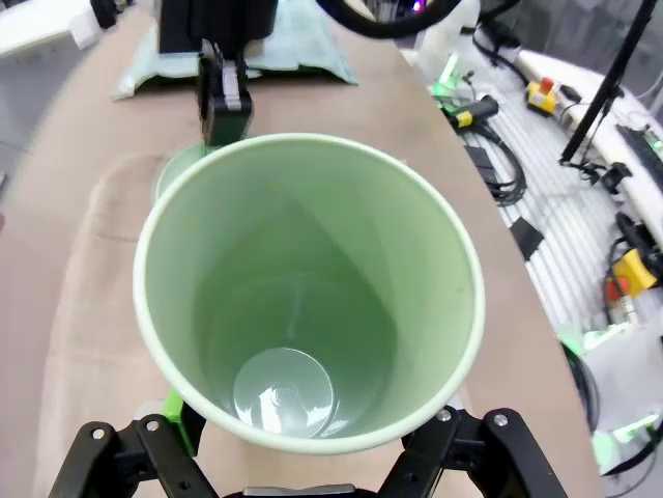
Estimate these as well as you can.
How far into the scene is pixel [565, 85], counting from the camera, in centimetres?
83.1 cm
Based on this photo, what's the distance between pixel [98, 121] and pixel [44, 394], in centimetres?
37.1 cm
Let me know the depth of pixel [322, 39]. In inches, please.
22.4 in
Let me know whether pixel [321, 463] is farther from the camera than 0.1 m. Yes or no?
yes
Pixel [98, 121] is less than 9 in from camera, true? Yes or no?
no
